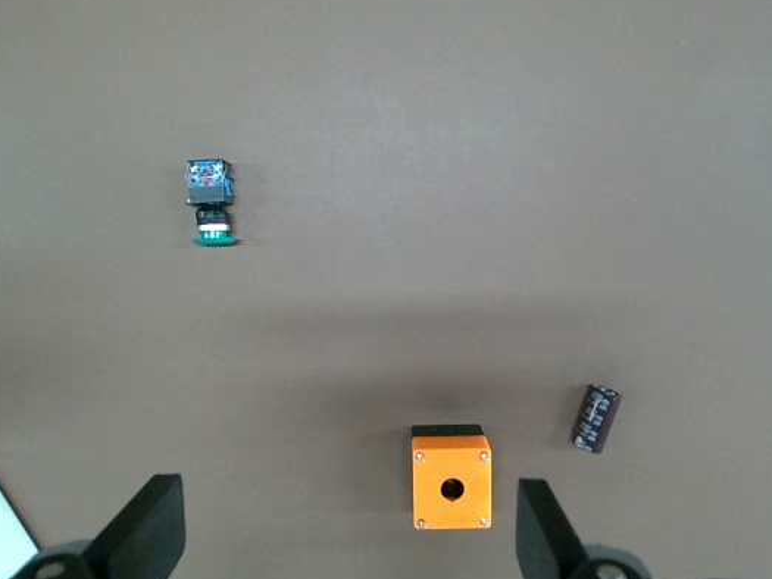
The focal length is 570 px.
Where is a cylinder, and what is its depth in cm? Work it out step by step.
Location: (597, 418)
Edges: (583, 450), (606, 387)
Size in the image = sqrt((606 - 583)^2 + (450 - 387)^2) = 67 px
Real size ≈ 6.8 cm
Distance = focal length * real size / size in the image = 570 * 6.8 / 67 = 57.9 cm
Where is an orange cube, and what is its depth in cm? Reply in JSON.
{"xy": [452, 481], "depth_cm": 53.6}
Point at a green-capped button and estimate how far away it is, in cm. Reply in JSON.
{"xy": [211, 199], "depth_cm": 52.6}
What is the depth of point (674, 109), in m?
0.540
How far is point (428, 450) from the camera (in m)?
0.523
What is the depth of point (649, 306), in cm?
56.5
